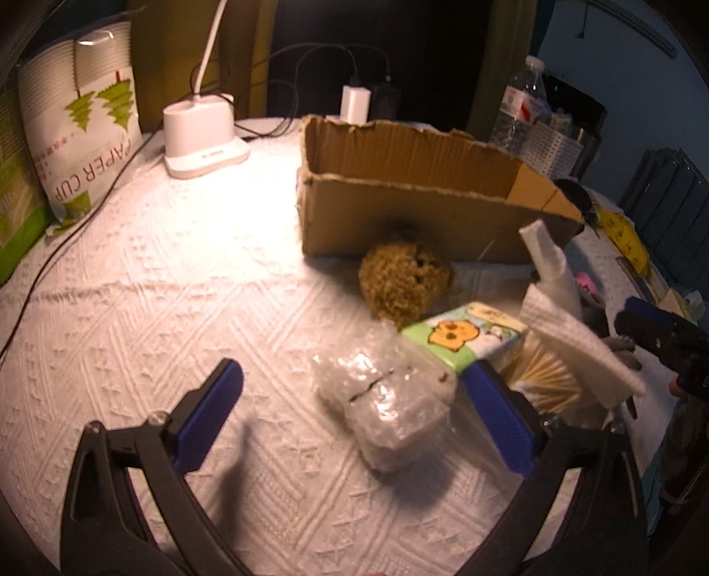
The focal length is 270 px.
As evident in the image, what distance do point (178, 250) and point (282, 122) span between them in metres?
0.291

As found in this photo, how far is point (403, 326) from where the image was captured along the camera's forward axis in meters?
0.152

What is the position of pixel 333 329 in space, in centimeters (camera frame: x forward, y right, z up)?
(16.0, -1.1, -2.6)

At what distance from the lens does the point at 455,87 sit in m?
0.733

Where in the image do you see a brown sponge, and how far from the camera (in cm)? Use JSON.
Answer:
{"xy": [406, 276], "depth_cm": 15.4}

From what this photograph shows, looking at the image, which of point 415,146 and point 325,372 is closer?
point 325,372

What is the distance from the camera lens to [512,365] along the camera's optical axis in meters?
0.132

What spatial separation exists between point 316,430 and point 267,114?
59.5cm

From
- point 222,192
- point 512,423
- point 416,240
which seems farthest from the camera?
point 222,192

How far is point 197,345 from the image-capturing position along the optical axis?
13.5cm

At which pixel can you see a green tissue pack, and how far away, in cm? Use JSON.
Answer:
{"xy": [465, 339], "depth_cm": 12.8}

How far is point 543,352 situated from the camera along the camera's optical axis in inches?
5.21

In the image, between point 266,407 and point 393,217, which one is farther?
point 393,217

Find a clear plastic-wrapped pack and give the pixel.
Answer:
(385, 403)

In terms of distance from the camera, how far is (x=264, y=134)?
32.9 cm

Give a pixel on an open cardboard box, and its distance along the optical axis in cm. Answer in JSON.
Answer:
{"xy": [425, 195], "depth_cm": 15.6}

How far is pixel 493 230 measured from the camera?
18.7 cm

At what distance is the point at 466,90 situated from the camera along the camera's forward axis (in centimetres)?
74.3

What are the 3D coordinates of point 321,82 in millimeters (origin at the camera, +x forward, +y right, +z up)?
(590, -83, 562)

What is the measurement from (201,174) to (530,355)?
1.112 feet
